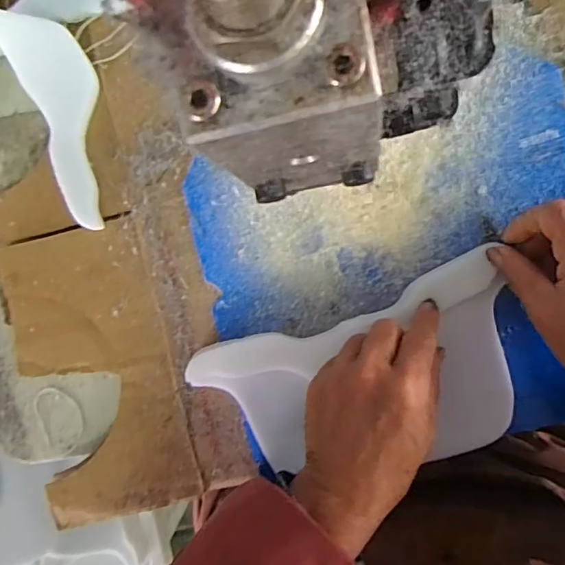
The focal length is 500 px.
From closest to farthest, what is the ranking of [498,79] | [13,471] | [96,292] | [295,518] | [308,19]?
[308,19]
[295,518]
[498,79]
[96,292]
[13,471]

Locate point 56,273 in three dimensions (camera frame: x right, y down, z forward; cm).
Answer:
(-18.9, -0.7, 42.1)

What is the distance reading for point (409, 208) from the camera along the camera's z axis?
1.257 feet

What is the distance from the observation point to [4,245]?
43.5cm

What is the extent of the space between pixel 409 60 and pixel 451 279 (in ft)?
0.94

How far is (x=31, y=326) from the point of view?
0.43 meters

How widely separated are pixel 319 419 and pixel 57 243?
260 millimetres

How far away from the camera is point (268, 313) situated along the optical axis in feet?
1.34

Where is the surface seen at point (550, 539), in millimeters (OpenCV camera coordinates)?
(189, 182, 355)

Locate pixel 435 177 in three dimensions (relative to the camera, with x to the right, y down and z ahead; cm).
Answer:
(11.6, -7.9, 38.3)

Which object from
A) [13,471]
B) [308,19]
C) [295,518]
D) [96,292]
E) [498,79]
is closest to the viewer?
[308,19]

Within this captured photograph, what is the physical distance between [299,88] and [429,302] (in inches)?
12.02

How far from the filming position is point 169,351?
41.7cm

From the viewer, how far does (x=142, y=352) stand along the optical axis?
1.376 ft

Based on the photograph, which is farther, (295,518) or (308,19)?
(295,518)

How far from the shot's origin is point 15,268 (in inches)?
16.52

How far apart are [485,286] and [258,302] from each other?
0.17 meters

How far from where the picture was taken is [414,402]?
0.30 metres

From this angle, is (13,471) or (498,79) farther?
(13,471)

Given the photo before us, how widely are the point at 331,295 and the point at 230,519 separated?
17.7 cm

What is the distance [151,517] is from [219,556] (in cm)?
45.7

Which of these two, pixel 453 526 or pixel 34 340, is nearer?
pixel 453 526

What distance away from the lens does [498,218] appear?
37.9cm
